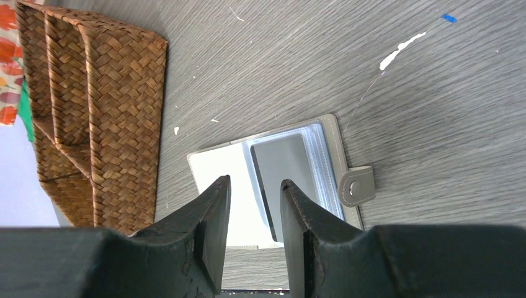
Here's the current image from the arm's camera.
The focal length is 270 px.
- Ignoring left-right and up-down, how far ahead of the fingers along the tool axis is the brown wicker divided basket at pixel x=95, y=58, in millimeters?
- 130 mm
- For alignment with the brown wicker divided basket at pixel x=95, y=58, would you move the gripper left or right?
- left
